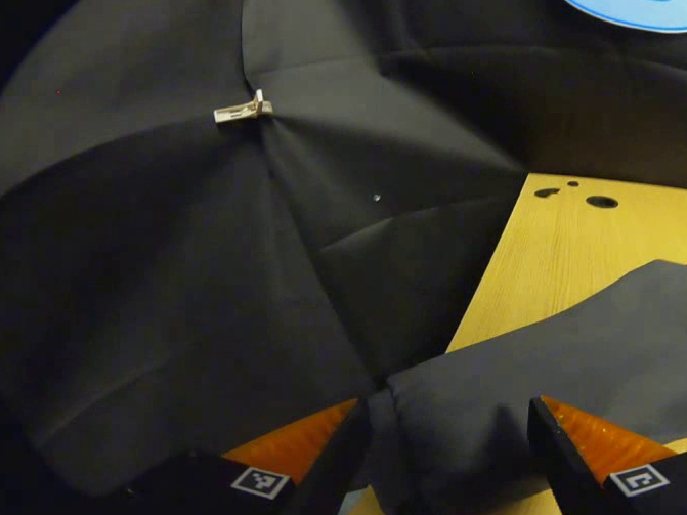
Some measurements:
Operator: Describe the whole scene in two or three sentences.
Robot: Dark, creased cloth or sheet material fills most of the view, with a small light-coloured clip pinching it at the upper left. On the right, a light wooden surface with a few dark spots shows from under the dark material, and part of a round blue object is visible at the top right corner. Two gripper fingers with orange pads and black-and-white square markers reach in from the bottom edge.
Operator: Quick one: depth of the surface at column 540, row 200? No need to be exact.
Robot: ~455 mm
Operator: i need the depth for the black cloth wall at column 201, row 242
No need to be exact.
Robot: ~454 mm
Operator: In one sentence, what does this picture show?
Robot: It shows a gripper with orange-padded fingers in front of dark, draped material held by a small clip, with a light wooden surface partly exposed on the right.
